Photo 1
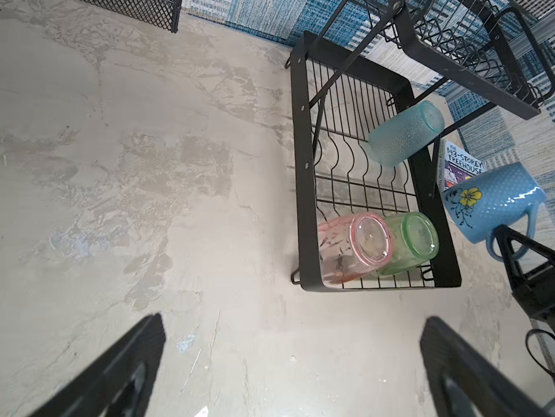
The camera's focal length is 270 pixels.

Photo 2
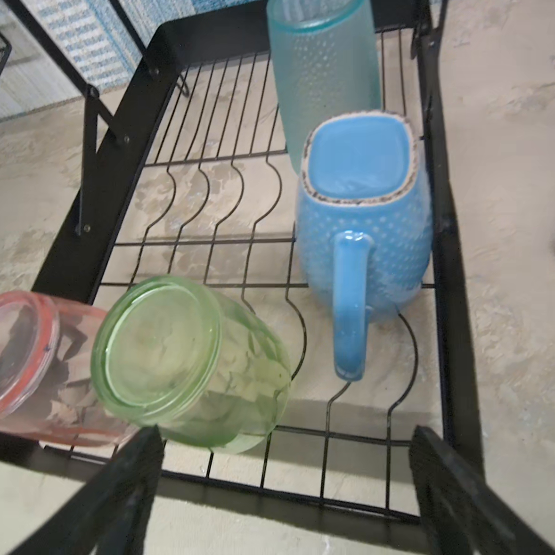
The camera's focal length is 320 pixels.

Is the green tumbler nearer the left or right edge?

Left.

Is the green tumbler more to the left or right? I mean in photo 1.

Right.

